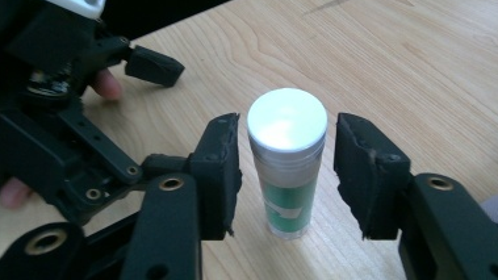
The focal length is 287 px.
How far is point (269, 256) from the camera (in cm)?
15.5
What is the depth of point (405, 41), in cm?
25.2
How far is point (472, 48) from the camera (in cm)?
24.1
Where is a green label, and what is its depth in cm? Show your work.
Location: (288, 203)
Edge pixels: (265, 207), (311, 205)
Span in the image = √((311 - 265)² + (207 - 205)²) = 46 px
True span ≈ 2.0 cm
Depth = focal length · true span / span in the image = 287 · 2.0 / 46 = 12.5 cm
